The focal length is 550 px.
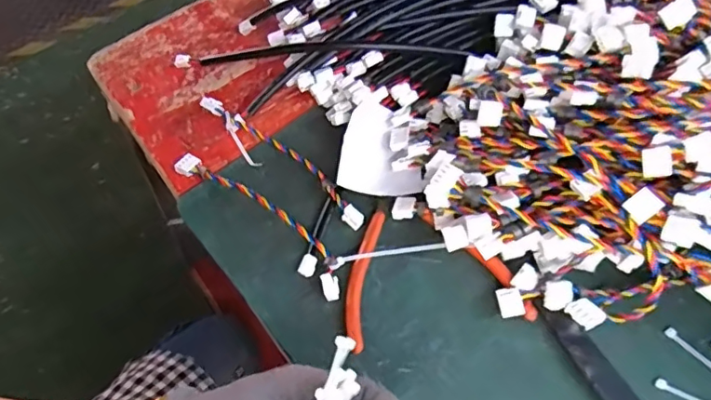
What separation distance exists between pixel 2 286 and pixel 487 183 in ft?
3.780

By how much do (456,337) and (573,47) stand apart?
22.3 cm

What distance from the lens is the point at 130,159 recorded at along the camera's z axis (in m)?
1.314

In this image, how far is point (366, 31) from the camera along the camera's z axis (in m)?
0.453

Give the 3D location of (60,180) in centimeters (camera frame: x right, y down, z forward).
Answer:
(-73.2, -4.9, 128.1)

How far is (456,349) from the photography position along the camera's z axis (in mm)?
371

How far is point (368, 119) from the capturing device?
43.2 cm

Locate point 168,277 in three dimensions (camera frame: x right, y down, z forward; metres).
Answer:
(-0.425, 0.175, 1.199)

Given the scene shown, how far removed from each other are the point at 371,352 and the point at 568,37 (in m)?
0.264

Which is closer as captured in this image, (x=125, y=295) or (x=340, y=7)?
(x=340, y=7)

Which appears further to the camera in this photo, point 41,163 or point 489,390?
point 41,163

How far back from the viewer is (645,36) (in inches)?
15.76

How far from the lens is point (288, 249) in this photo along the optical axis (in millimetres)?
395

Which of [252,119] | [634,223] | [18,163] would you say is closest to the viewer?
[634,223]

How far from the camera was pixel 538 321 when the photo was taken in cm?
37.9

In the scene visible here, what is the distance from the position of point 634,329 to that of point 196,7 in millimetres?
445

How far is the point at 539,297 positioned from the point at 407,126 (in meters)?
0.153

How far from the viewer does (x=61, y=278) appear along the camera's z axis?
1.155m

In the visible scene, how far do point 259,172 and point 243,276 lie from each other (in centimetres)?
9.1

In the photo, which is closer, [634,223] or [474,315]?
[634,223]

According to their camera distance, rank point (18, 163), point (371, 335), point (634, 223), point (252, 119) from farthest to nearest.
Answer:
1. point (18, 163)
2. point (252, 119)
3. point (371, 335)
4. point (634, 223)

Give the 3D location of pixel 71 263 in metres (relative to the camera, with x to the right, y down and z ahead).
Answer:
(-0.648, 0.144, 1.173)

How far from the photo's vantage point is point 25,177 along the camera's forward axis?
1282mm
